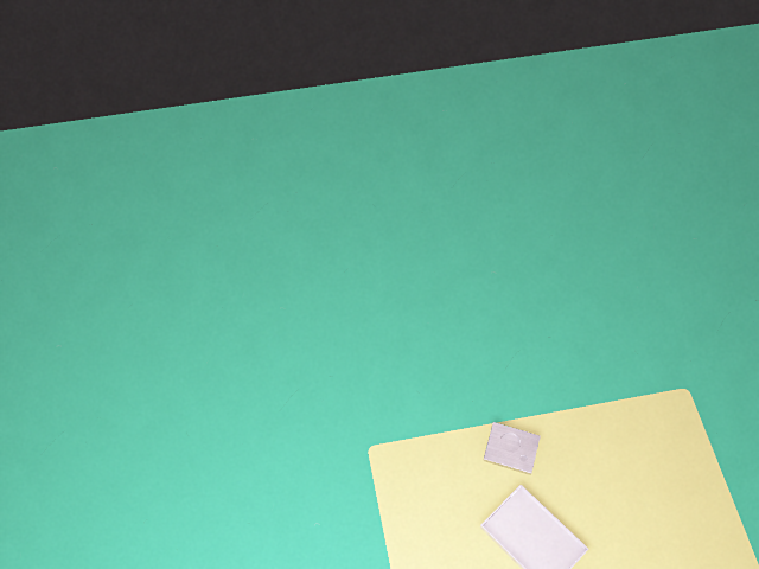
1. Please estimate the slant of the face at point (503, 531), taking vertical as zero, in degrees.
90°.
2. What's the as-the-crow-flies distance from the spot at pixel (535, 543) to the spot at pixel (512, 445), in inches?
5.0 inches.
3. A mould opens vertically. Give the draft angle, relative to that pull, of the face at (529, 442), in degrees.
90°.
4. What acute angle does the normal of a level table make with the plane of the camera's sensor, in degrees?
61°.
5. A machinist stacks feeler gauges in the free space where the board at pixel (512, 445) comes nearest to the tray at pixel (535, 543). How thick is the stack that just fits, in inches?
0.7 inches.
